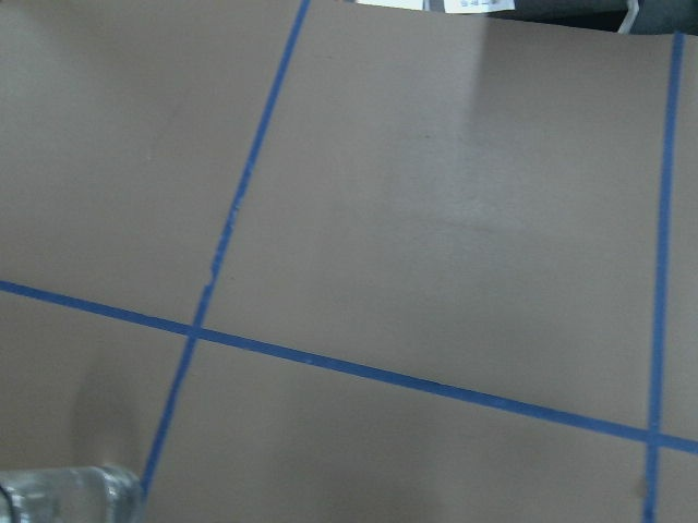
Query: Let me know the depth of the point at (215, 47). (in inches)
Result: 22.7 inches.
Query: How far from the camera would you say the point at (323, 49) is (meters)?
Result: 0.559 meters.
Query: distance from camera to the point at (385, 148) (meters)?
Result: 0.512 meters.
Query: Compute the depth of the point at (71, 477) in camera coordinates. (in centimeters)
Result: 35.5 centimeters.
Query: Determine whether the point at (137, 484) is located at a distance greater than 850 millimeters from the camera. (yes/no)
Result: No.
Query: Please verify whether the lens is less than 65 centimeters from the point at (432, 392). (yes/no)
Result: Yes.
